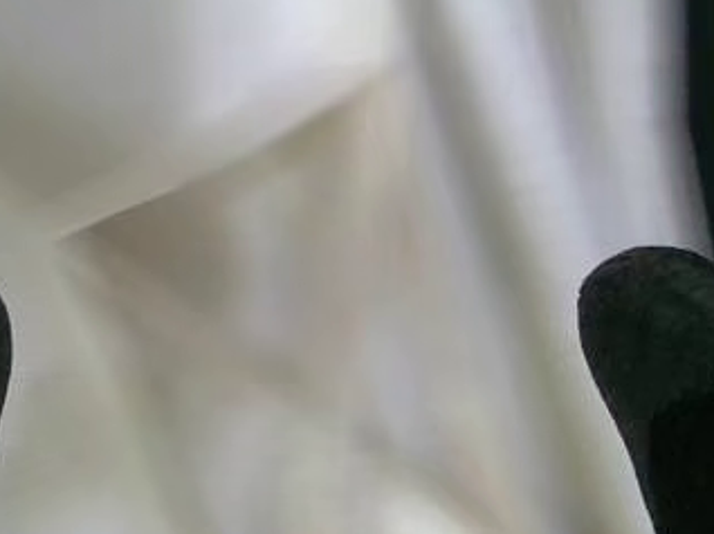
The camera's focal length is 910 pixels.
1. Need depth of the surface at (629, 404) from the camera.
That's 9.7 cm.
2. what depth is the surface at (679, 384) at
Around 8.7 cm.
3. Looking at this photo, what's the depth of the surface at (683, 362)?
Somewhere near 8.7 cm.
4. What's the depth of the surface at (690, 472) in this frame?
8.7 cm or so.
5. Tell me the distance from the camera to the surface at (674, 277).
9.4 cm from the camera.
6. Looking at this photo, what's the depth of the surface at (670, 521)?
I'd say 9.1 cm.
7. how about the surface at (647, 330), is it farther than 5.9 cm from the camera
(Y/N)
Y
